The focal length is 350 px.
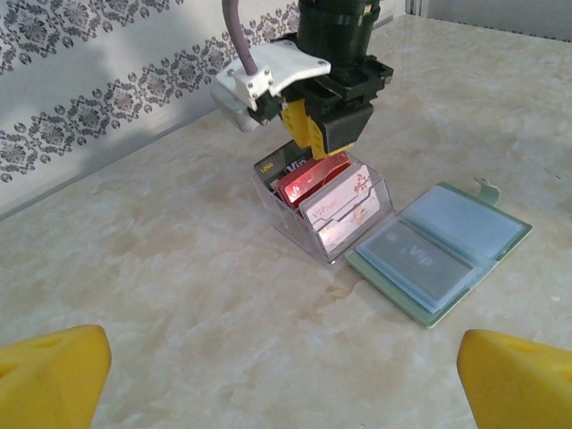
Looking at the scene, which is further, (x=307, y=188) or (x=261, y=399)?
(x=307, y=188)

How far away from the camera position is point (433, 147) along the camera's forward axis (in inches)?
18.07

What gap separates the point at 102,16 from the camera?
0.500 m

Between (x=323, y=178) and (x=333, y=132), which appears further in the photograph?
(x=323, y=178)

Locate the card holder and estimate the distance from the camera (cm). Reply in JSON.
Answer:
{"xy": [441, 255], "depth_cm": 33.1}

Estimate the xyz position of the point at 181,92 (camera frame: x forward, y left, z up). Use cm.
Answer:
(61.9, 17.4, 22.1)

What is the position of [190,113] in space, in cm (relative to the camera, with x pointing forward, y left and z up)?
(64.7, 16.5, 19.3)

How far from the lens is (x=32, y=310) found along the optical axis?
39.3 centimetres

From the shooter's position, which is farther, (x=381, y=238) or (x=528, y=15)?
(x=528, y=15)

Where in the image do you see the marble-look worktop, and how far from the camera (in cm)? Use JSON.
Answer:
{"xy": [161, 268], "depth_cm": 40.1}

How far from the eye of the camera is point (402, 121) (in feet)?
1.667

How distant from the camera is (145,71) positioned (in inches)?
22.34

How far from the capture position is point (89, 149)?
0.575 metres

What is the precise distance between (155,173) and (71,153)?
0.153m

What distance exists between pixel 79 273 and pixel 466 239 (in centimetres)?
43.0

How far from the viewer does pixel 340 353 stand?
0.297 meters

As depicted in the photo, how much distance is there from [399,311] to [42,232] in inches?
18.78

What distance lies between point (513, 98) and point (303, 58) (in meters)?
0.400

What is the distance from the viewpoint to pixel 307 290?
0.346 metres
